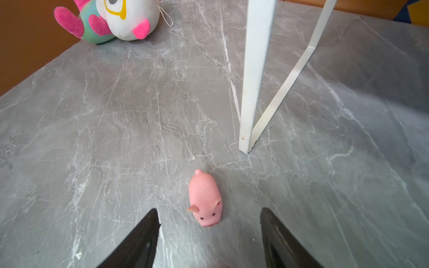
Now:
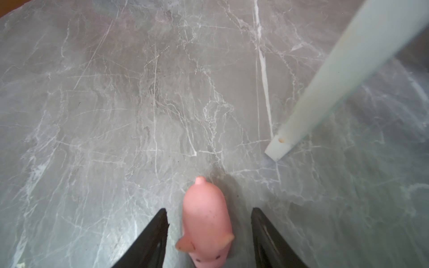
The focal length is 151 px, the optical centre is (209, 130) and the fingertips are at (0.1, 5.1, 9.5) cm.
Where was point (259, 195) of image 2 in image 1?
[239, 178]
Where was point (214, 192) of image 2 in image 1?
[208, 177]
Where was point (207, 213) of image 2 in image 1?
[204, 189]
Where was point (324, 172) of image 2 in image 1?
[279, 156]
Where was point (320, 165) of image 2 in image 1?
[276, 152]
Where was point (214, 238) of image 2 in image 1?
[210, 203]
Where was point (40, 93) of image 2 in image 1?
[72, 132]
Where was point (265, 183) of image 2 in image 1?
[242, 169]
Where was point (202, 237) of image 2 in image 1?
[202, 203]
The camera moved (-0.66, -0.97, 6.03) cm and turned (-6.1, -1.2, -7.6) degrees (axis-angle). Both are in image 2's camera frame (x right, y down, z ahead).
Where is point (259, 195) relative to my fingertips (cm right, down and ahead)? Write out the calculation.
Same point in image 1: (239, 178)
Lens distortion: small
With the camera's turn undone = (239, 178) rotated by (6.1, 1.2, 7.6) degrees = (236, 165)
Parallax in y = 165 - 195 = -30 px
Pixels from centre = 165 - 130 = 35 px
Depth = (focal length * move down - pixels from centre * move ahead) / parallax = (151 * (-0.97) - 35 * 6.03) / (-30) = (-146.47 - 211.05) / (-30) = -357.52 / (-30) = 11.9 cm
Right of the camera: about 4.0 cm
Down from the camera: about 4.8 cm
Offset = (right, down, depth) - fingertips = (4.0, 4.8, 11.9) - (0.1, 5.1, 9.5) = (3.9, -0.3, 2.4) cm
If I closed now, would that point be between the fingertips? no
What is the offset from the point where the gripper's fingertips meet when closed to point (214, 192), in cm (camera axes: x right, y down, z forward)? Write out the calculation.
Same point in image 1: (208, 177)
Lens distortion: small
With the camera's turn undone = (208, 177) rotated by (6.1, 1.2, 7.6) degrees = (206, 160)
Parallax in y = 160 - 192 = -32 px
Pixels from centre = 160 - 130 = 30 px
Depth = (focal length * move down - pixels from centre * move ahead) / parallax = (151 * (-0.97) - 30 * 6.03) / (-32) = (-146.47 - 180.9) / (-32) = -327.37 / (-32) = 10.2 cm
Right of the camera: about 0.3 cm
Down from the camera: about 3.9 cm
Offset = (right, down, depth) - fingertips = (0.3, 3.9, 10.2) - (0.1, 5.1, 9.5) = (0.2, -1.2, 0.7) cm
If I closed now, would that point be between the fingertips? maybe
